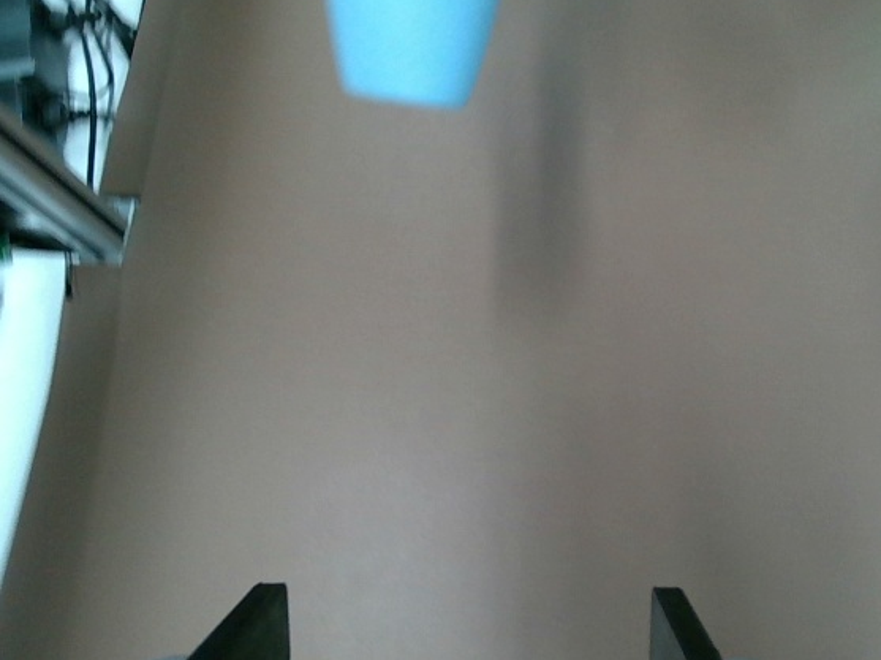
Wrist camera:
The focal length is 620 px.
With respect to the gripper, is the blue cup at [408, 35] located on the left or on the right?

left

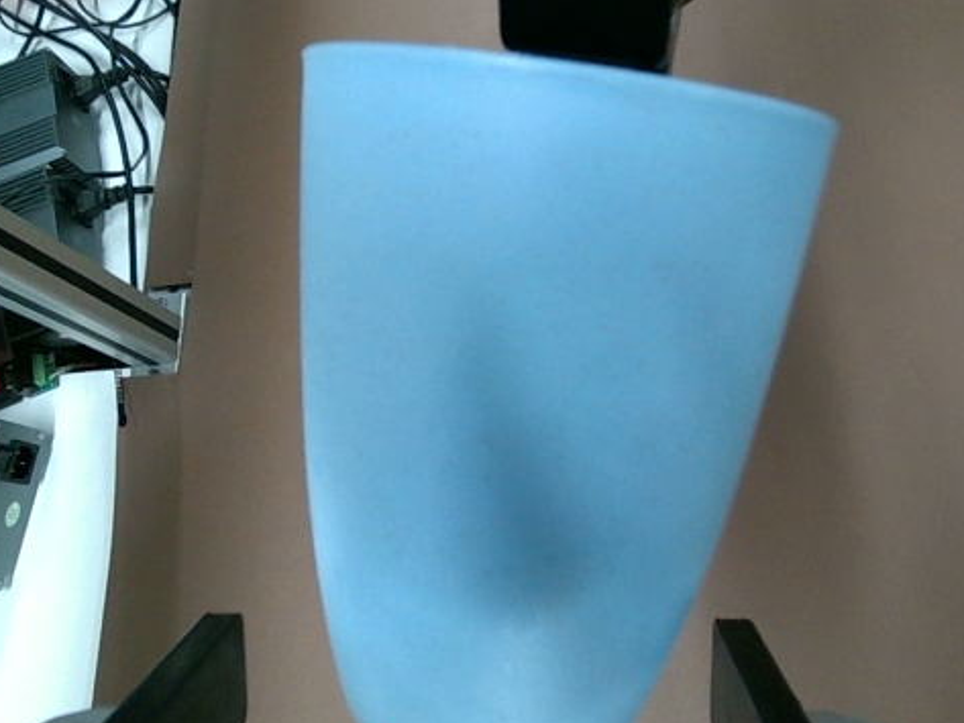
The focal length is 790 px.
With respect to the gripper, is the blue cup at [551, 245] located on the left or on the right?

right

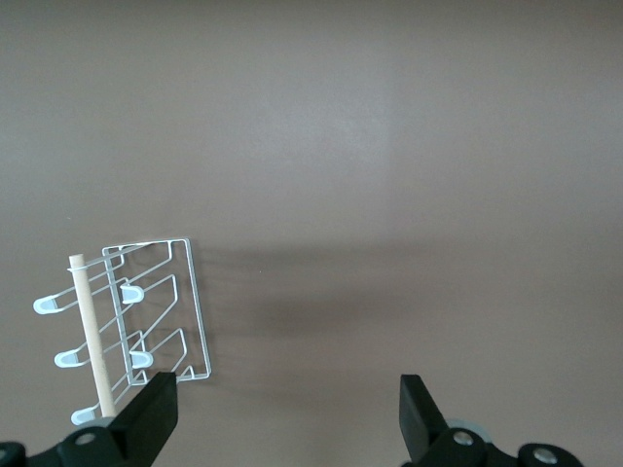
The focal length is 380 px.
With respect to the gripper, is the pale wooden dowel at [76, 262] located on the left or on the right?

left

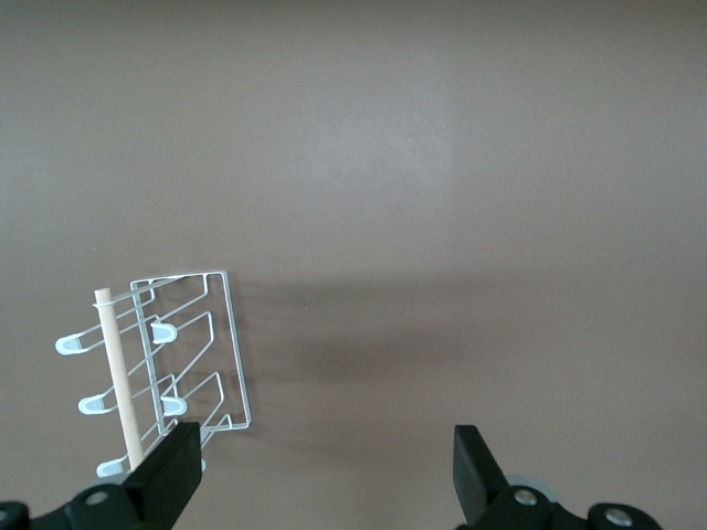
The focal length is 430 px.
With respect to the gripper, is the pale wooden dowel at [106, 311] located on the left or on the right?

left

